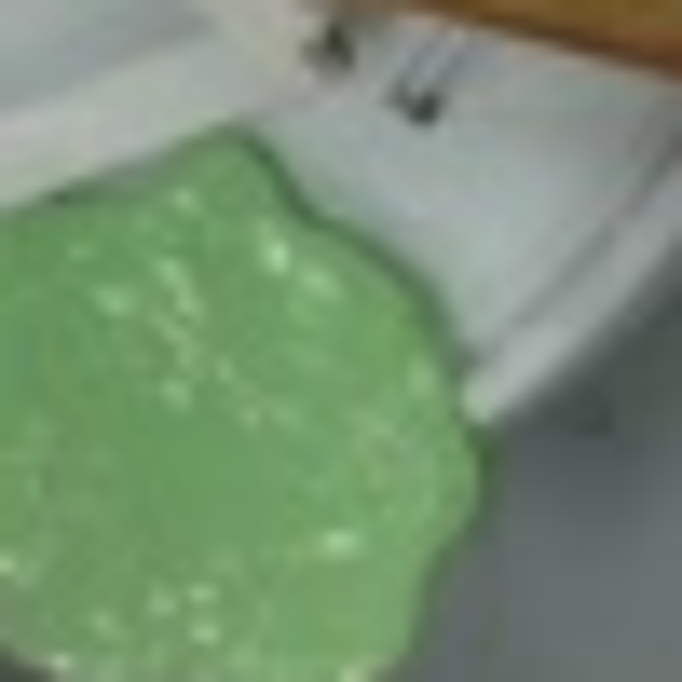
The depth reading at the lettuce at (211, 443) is 252 millimetres.
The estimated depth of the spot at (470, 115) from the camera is 237 millimetres.
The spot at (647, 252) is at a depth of 230 millimetres.
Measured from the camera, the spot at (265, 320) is 247 millimetres away.
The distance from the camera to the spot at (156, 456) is 255 millimetres.
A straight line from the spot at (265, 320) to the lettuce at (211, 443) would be 17 millimetres long.
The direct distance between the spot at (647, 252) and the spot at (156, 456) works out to 66 millimetres.
